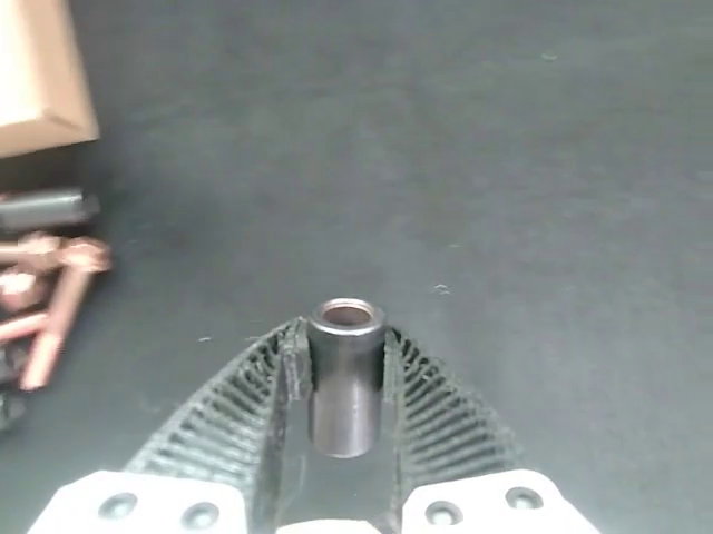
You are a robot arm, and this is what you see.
Please report the distance between the lens and point <140, 480>.
Options: 3.0 inches | 2.0 inches
Answer:
3.0 inches
distance from point <378, 248> to point <140, 480>?
Options: 2.2 inches | 7.0 inches | 3.9 inches | 12.6 inches
Answer:
7.0 inches
Distance of point <79, 293> from the lens?
Options: 9.4 inches | 13.8 inches
Answer:
9.4 inches
Please tell me the depth of point <261, 141> as seen from the camera.
Options: 9.5 inches | 16.7 inches
Answer:
9.5 inches
Let me know the depth of point <175, 117>.
Options: 16.5 inches | 9.5 inches
Answer:
9.5 inches
Point <657, 111> is how far from the camera?
Options: 15.1 inches | 9.6 inches
Answer:
9.6 inches
